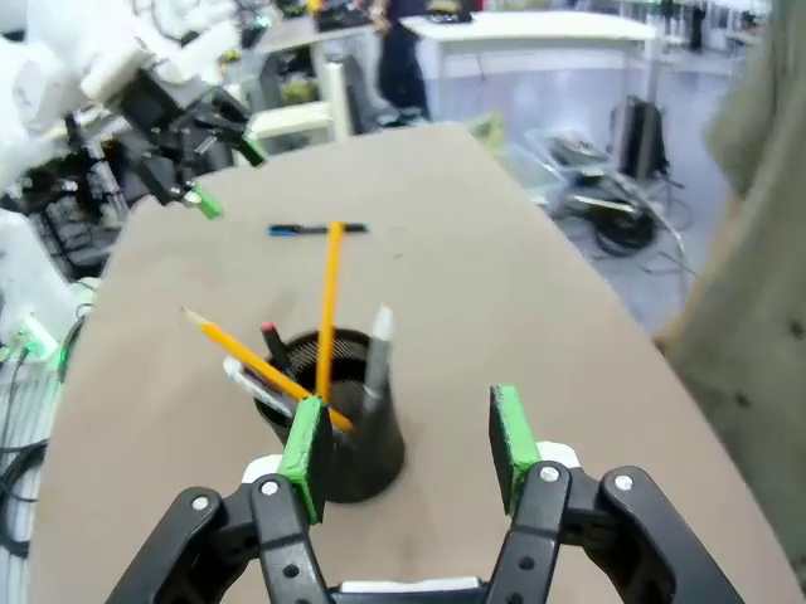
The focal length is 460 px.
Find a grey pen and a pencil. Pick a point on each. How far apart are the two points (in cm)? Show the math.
Grey pen: at (375, 376), depth ≈ 25.3 cm
Pencil: at (214, 330), depth ≈ 23.7 cm
Offset in the image plane ≈ 9.2 cm
Depth offset = 25.3 - 23.7 = 1.6 cm
Straight-line distance = √(offset in the image plane² + depth offset²) = √(9.2² + 1.6²) = 9.3 cm
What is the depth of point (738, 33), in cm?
355.3
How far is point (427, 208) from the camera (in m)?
0.559
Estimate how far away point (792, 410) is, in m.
0.302
